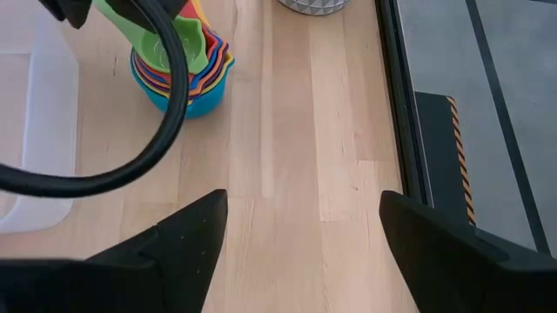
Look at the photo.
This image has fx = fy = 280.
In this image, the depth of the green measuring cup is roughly 9.2 inches.
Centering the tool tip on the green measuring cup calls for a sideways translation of 4.8 inches to the left.
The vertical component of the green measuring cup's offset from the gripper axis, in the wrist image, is 2.4 inches up.
